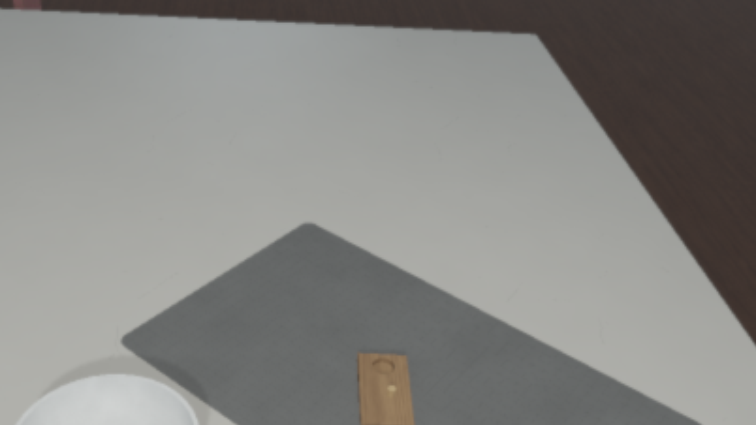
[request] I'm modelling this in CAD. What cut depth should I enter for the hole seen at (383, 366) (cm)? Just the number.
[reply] 0.5
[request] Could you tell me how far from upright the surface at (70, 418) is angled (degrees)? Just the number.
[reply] 46
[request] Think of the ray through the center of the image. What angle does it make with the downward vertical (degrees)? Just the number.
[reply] 57
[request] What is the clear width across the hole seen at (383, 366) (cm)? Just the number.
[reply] 1.8
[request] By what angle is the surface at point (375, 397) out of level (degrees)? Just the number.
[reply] 0
